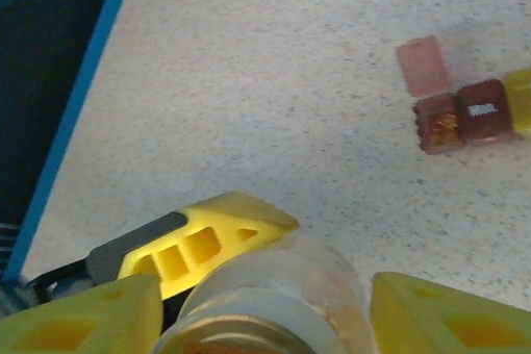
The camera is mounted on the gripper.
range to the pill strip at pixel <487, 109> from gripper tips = 22 cm
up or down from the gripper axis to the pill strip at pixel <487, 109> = down
